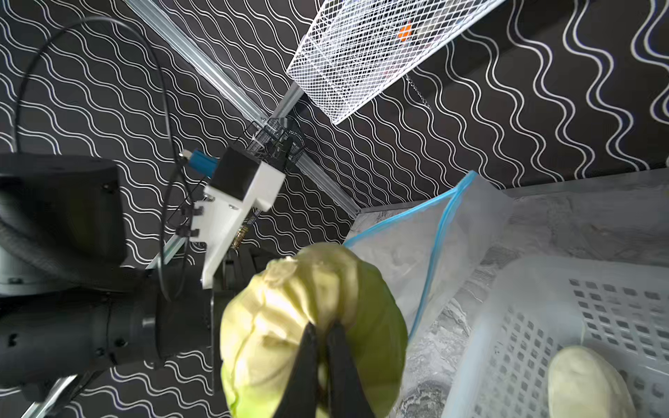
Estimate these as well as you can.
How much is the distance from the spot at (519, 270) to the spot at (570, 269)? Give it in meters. approx. 0.037 m
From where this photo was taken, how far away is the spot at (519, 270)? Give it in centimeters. approx. 23.9 cm
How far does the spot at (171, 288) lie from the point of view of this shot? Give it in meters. approx. 0.163 m
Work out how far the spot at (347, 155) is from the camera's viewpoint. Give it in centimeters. approx. 67.0 cm
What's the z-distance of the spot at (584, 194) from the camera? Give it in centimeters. approx. 32.9 cm
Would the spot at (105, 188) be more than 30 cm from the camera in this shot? no
